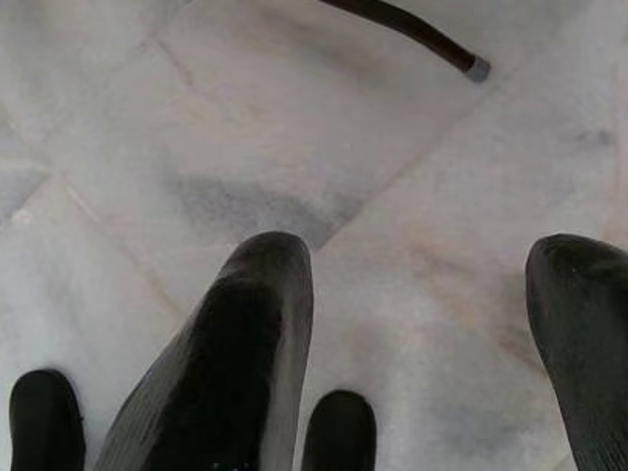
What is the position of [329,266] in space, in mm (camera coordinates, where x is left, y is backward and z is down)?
(-16, -674, 33)

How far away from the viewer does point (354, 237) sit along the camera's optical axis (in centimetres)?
67.7

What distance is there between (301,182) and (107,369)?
0.290 meters

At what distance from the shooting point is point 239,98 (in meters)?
0.713

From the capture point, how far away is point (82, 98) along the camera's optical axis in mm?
732

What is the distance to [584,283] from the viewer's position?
81 millimetres

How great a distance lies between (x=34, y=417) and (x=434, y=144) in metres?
0.508

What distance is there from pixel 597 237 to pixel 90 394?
56.7 cm

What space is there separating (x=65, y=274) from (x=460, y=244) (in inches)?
17.15

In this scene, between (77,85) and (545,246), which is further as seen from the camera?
(77,85)

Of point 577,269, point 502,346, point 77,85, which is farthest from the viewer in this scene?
point 77,85

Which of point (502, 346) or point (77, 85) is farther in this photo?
point (77, 85)

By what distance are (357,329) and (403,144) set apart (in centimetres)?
21.0

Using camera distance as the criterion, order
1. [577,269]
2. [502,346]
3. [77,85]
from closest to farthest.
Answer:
1. [577,269]
2. [502,346]
3. [77,85]

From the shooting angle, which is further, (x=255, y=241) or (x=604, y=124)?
(x=604, y=124)

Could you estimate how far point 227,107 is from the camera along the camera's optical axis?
28.04 inches

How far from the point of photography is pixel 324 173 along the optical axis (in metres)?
0.690

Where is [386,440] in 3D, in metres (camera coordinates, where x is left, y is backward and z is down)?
(-0.074, -0.643, 0.210)

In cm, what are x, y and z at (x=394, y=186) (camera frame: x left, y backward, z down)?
(-8.8, -68.2, -5.5)

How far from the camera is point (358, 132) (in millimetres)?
694

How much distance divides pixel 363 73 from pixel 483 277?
0.870 ft

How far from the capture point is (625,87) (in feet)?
2.229

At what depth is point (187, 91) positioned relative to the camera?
28.35 inches
